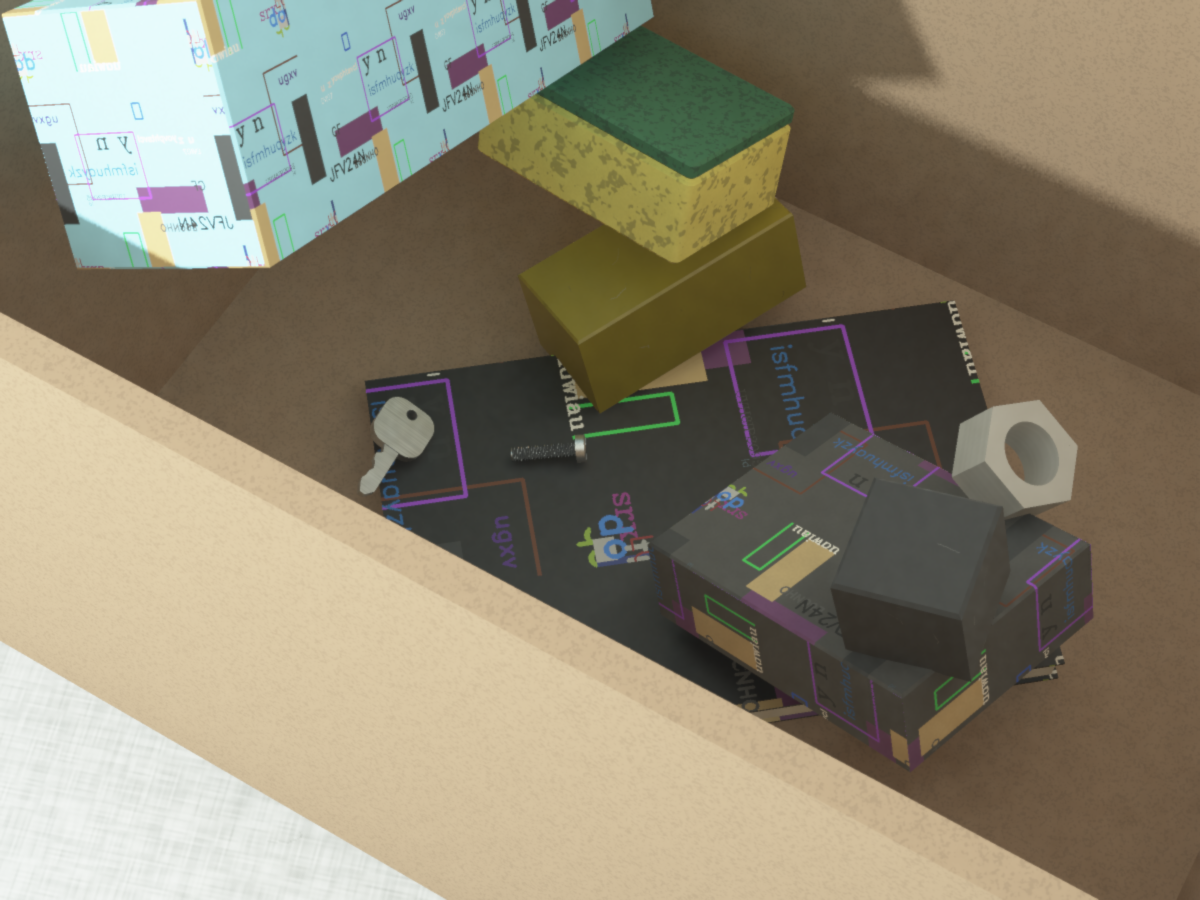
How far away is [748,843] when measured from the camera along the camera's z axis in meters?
0.515

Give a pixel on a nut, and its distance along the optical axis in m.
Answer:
(1035, 452), 0.681 m

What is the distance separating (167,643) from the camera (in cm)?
63.4

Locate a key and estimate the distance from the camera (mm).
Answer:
(395, 439), 745 mm

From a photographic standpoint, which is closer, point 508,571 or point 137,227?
point 137,227

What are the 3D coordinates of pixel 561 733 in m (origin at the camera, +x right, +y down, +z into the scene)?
(-0.009, 0.067, 0.524)

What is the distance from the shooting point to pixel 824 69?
753 millimetres

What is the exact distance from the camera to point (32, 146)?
0.632 metres

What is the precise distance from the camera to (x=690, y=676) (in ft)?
2.336

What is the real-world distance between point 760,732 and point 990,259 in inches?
13.63

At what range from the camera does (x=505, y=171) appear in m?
0.828

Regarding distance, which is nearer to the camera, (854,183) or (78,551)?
(78,551)

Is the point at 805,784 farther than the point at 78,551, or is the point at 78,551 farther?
the point at 78,551

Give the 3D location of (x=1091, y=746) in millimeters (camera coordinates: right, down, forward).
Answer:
(158, 95, 715)

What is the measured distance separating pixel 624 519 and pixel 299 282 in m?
0.156

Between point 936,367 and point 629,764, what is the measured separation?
0.977 feet

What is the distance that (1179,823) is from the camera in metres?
0.702

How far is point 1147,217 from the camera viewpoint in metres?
0.725

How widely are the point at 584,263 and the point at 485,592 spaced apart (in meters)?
0.274
